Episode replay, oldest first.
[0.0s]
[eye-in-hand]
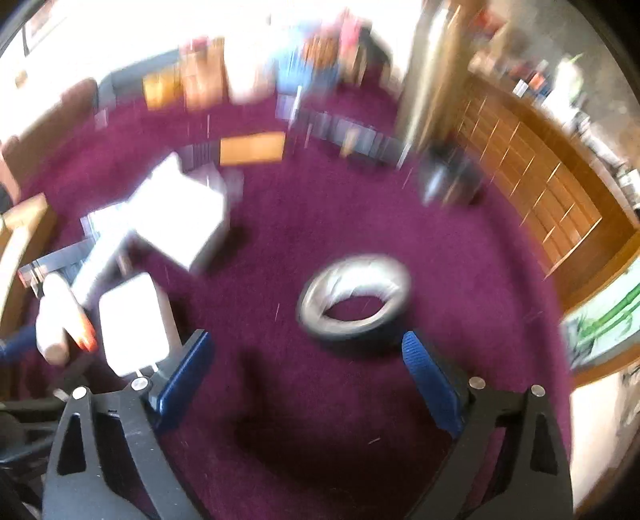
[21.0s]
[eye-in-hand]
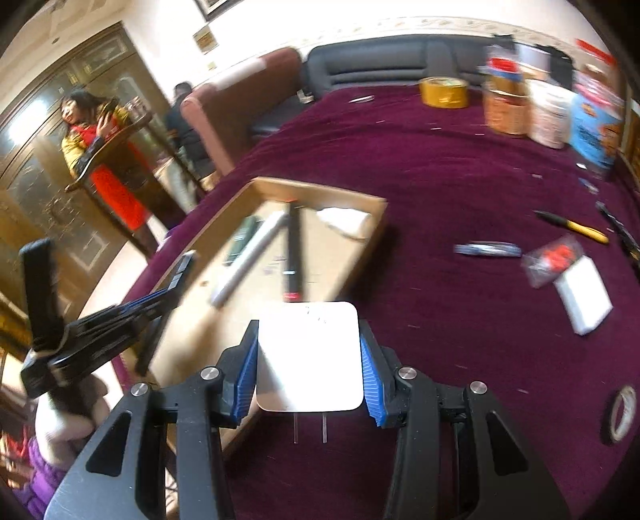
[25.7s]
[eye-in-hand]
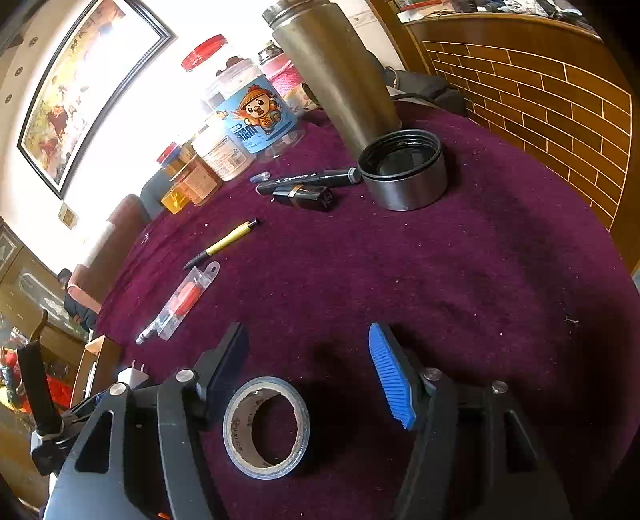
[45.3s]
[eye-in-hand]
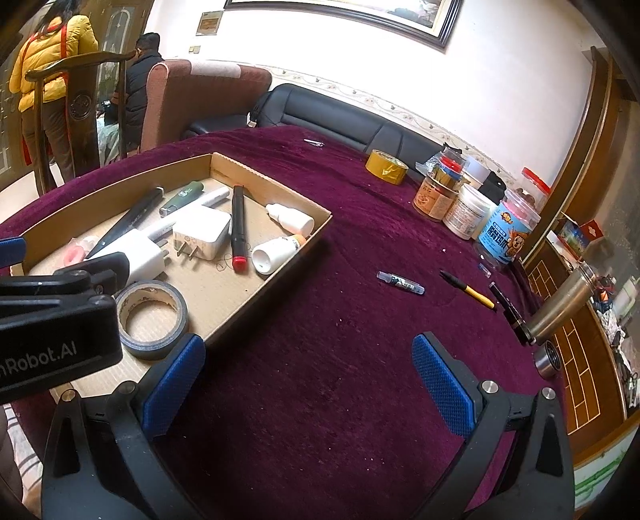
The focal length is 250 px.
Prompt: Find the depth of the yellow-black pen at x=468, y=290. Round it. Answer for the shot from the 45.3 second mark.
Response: 32 cm from the camera.

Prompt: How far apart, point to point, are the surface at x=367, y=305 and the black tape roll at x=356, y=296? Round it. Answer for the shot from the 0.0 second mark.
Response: 1 cm or so.

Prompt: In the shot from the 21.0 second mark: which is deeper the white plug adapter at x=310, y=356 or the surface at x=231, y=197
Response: The surface at x=231, y=197 lies farther out.

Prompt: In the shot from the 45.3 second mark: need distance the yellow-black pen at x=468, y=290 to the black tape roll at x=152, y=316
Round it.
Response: Estimated: 40 cm.

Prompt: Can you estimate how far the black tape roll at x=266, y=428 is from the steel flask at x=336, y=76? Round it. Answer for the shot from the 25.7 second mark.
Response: approx 26 cm

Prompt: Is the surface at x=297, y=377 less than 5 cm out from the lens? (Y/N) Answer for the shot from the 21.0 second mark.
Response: N

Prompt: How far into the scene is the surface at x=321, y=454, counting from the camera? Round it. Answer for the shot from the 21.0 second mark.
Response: Roughly 14 cm from the viewpoint.

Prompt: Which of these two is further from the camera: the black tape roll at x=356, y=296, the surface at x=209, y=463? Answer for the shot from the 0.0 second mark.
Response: The black tape roll at x=356, y=296.

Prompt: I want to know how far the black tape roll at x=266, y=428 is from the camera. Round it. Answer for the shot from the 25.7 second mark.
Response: Roughly 12 cm.

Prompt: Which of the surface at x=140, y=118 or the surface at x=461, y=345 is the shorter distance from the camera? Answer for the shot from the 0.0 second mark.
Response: The surface at x=461, y=345, I think.

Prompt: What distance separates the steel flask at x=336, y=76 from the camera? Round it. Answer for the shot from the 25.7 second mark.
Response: Maybe 16 cm.

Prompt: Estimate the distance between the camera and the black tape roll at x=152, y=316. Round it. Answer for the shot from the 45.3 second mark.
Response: Close to 16 cm.

